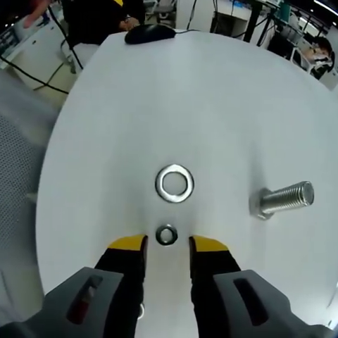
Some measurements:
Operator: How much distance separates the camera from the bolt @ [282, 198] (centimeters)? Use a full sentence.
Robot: The distance between the lens and the bolt @ [282, 198] is 9.0 cm.
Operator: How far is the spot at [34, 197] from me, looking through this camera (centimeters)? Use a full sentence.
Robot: Looking through the camera, the spot at [34, 197] is about 12.8 cm away.
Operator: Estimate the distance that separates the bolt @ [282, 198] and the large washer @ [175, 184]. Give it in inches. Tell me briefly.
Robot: The bolt @ [282, 198] and the large washer @ [175, 184] are 3.7 in apart.
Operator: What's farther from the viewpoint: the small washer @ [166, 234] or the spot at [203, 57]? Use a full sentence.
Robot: From the camera's viewpoint, the farther of the small washer @ [166, 234] and the spot at [203, 57] is the spot at [203, 57].
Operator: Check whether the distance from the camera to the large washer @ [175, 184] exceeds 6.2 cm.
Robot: Yes.
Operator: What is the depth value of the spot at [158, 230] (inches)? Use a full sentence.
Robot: The range from the camera to the spot at [158, 230] is 4.8 in.
